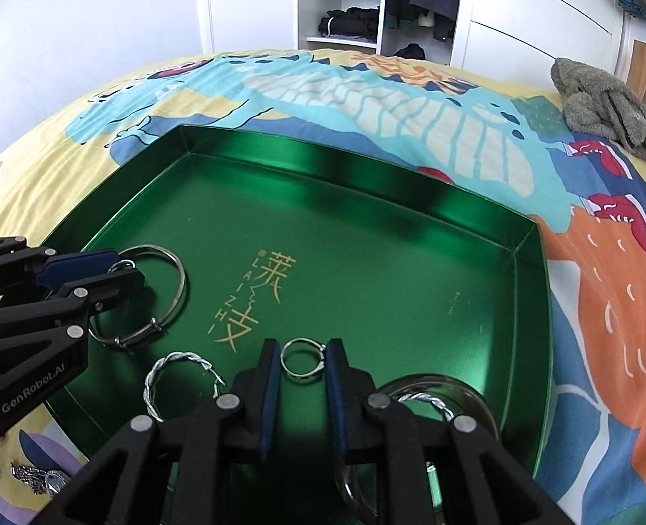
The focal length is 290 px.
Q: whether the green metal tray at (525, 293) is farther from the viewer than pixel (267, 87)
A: no
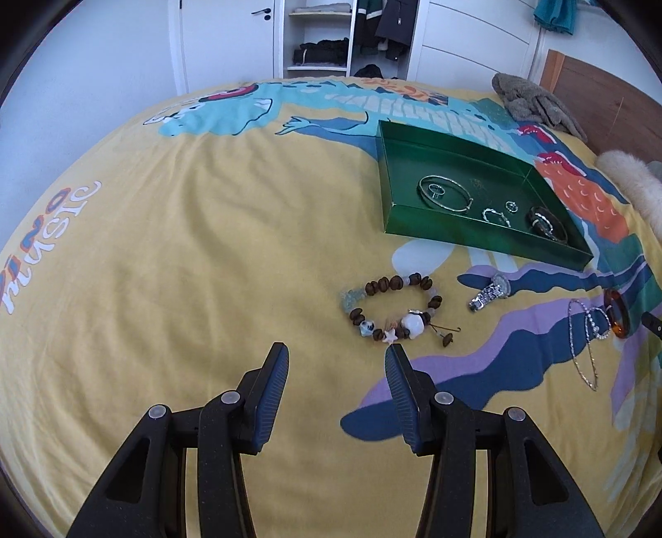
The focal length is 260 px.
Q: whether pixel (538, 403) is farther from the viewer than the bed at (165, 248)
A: no
